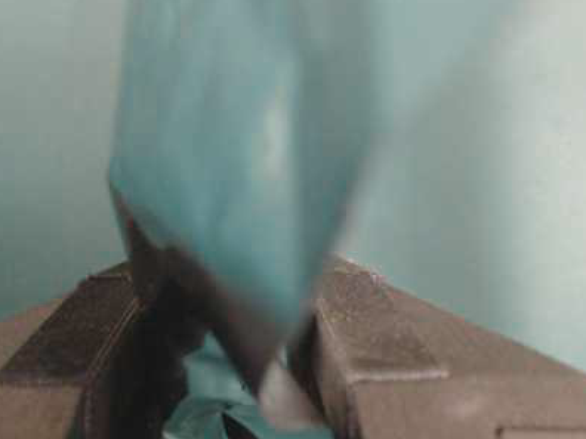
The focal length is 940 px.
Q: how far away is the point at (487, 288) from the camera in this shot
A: It's roughly 19 cm from the lens.
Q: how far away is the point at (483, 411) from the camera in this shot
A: It's roughly 9 cm from the lens.
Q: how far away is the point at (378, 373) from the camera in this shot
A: It's roughly 9 cm from the lens.
